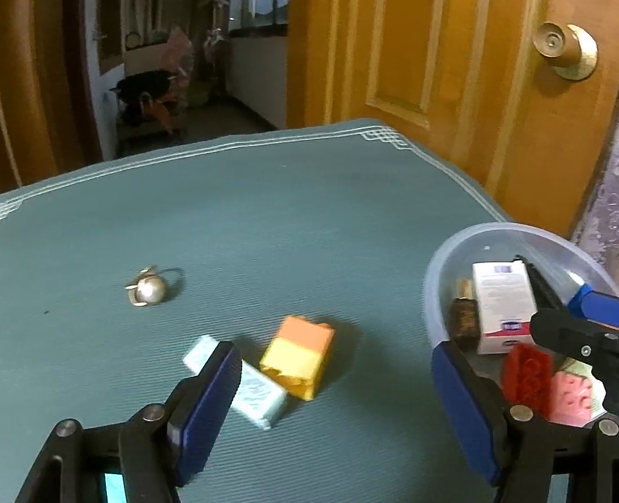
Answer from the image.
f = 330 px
d(the orange-and-yellow block @ (300, 356), the gold pearl trinket @ (147, 289))	0.134m
estimated 3D distance, the point at (419, 470) to the point at (410, 430)	0.028m
the orange-and-yellow block @ (300, 356) distance to camera	0.186m
further back: the green mat @ (260, 203) or the point at (419, 470)	The green mat @ (260, 203)
distant one of the pale blue box @ (254, 391), the wooden door @ (447, 38)	The wooden door
the gold pearl trinket @ (147, 289) depth from viewpoint	0.234m
